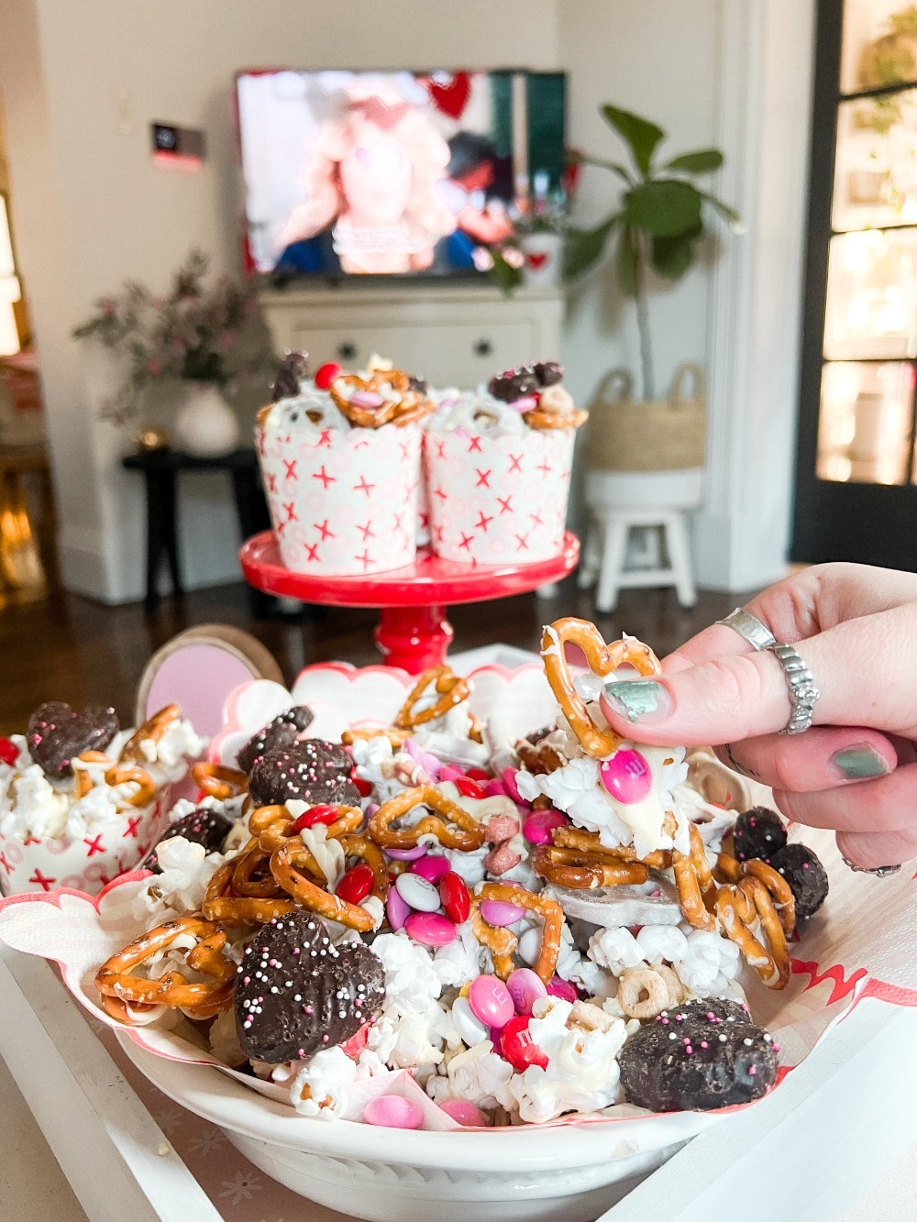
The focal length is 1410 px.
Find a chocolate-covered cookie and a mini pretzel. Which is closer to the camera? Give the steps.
Chocolate-covered cookie: pixel (699, 1059), depth ~ 37.8 cm
Mini pretzel: pixel (598, 666), depth ~ 42.2 cm
Depths: 37.8 < 42.2
Closer: chocolate-covered cookie
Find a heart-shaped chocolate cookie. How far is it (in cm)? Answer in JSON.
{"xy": [303, 990], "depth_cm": 38.6}
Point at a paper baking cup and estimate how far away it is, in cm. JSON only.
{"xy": [343, 496], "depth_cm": 70.3}
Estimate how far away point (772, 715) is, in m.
0.422
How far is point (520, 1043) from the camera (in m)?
0.396
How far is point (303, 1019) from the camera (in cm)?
38.4
